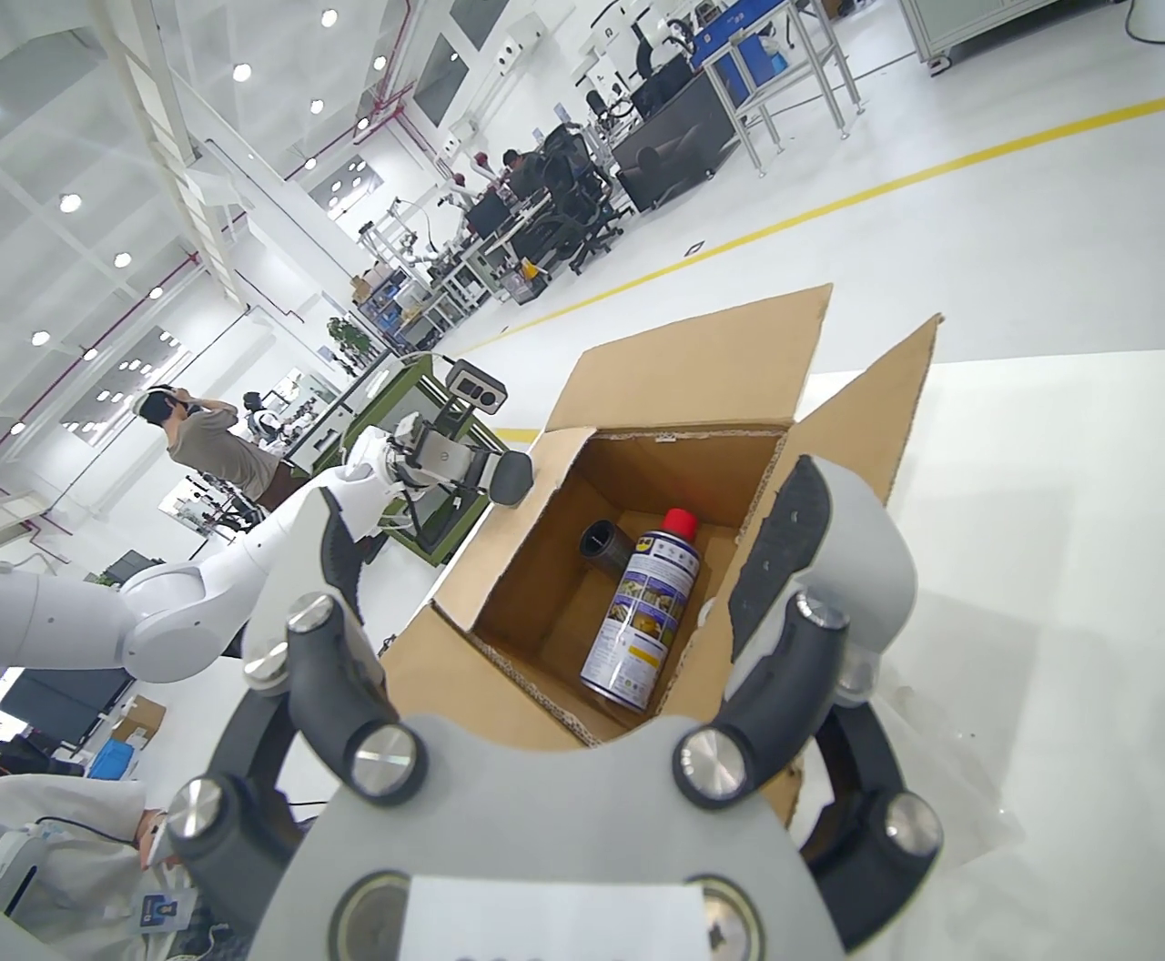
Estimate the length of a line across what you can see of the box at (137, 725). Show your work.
Physical span ≈ 31.0 cm
Opposite edges: (127, 742), (152, 702)
Apparent span = √((152 - 127)² + (742 - 702)²) = 47 px
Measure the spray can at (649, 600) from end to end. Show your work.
Physical span ≈ 19.2 cm
Opposite edges: (609, 699), (686, 511)
Apparent span = √((686 - 609)² + (699 - 511)²) = 203 px
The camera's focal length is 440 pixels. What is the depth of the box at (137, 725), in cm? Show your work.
Depth = focal length × physical span / apparent span = 440 × 31.0 / 47 = 290.2 cm
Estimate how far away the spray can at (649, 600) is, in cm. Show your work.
Depth = focal length × physical span / apparent span = 440 × 19.2 / 203 = 41.6 cm
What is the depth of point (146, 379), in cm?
512.6
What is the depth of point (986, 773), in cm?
23.0
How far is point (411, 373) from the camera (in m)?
1.715
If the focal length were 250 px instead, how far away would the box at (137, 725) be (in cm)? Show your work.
Depth = focal length × physical span / apparent span = 250 × 31.0 / 47 = 164.9 cm
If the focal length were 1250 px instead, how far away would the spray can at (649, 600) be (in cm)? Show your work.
Depth = focal length × physical span / apparent span = 1250 × 19.2 / 203 = 118.2 cm
